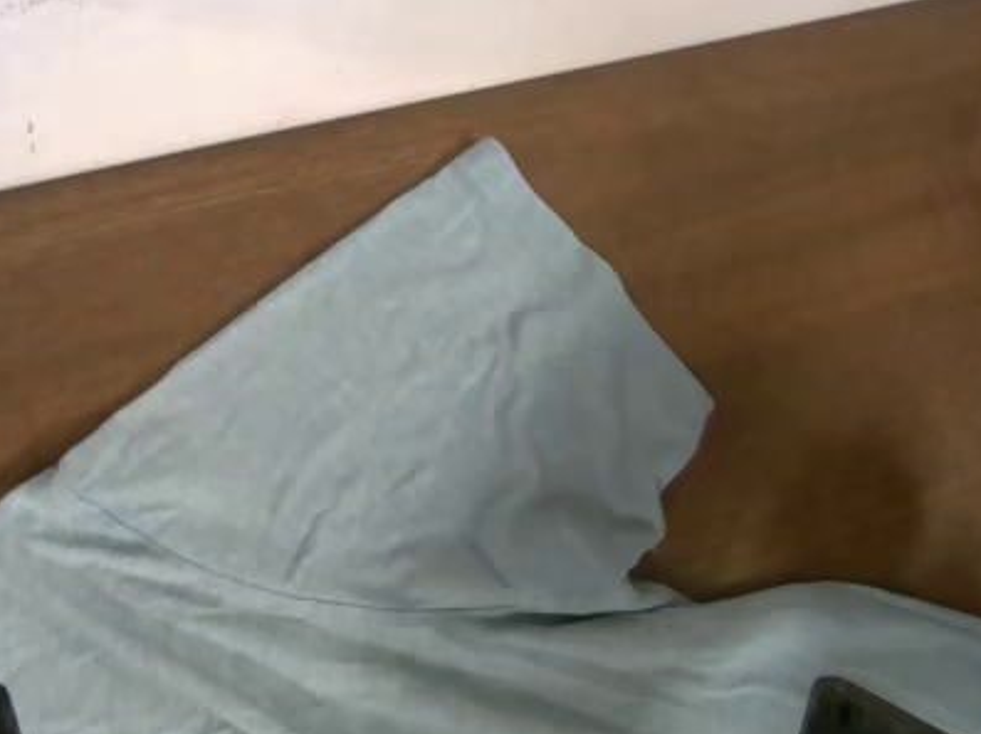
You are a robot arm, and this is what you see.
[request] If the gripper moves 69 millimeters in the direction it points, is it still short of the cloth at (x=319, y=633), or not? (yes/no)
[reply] Yes
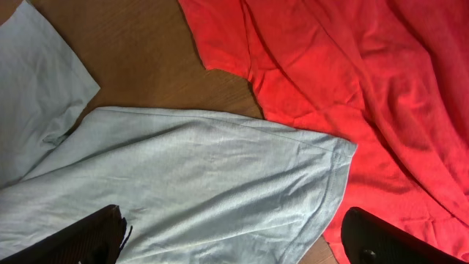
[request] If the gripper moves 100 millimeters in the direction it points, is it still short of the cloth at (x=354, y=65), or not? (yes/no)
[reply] Yes
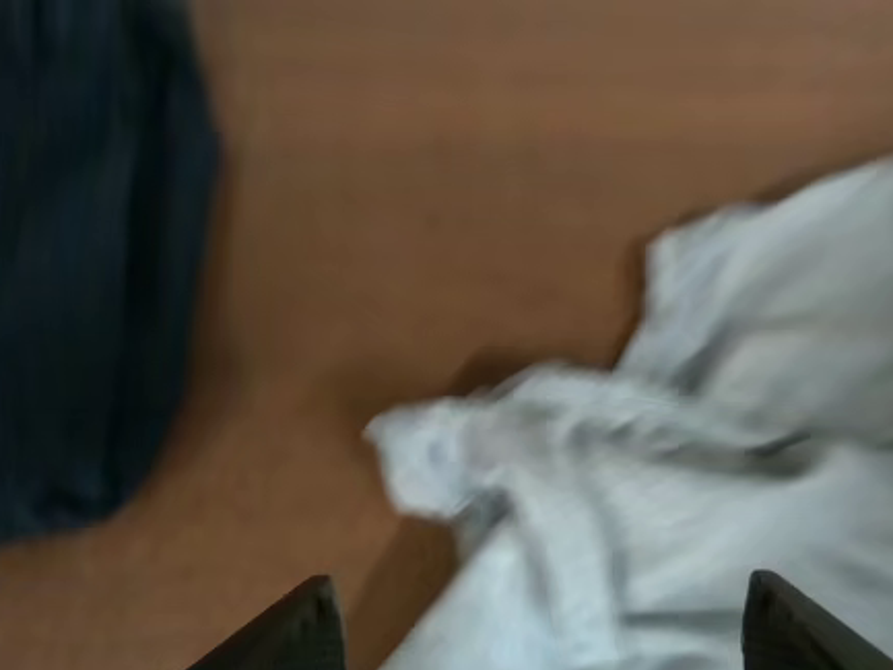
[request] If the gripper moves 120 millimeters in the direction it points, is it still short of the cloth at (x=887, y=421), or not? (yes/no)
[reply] Yes
